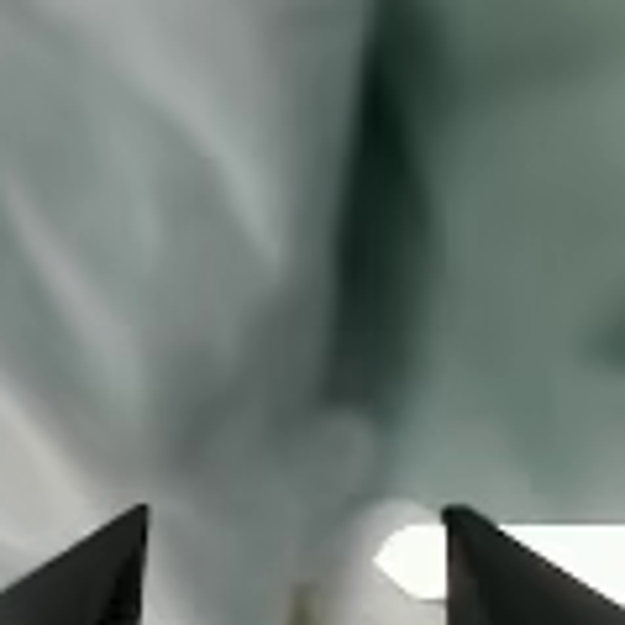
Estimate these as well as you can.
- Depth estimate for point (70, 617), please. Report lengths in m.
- 0.148 m.
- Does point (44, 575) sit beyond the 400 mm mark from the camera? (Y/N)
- N.
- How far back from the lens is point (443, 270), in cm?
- 17.9 cm.
